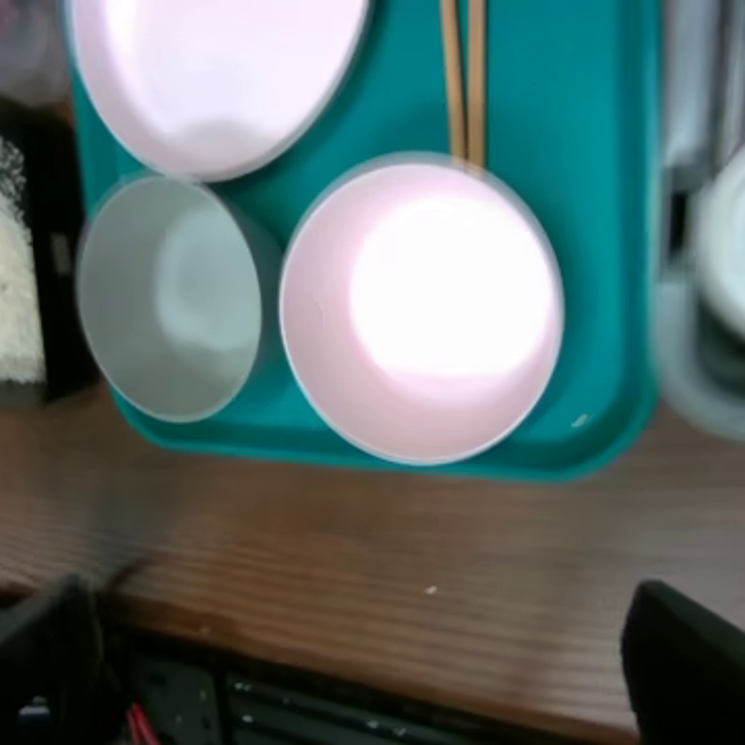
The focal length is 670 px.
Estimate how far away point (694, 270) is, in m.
0.17
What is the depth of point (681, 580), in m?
0.28
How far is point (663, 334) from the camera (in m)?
0.18
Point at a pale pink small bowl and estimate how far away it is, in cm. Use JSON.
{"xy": [421, 280], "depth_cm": 30.1}
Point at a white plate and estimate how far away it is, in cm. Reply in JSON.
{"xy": [210, 73], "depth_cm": 34.6}
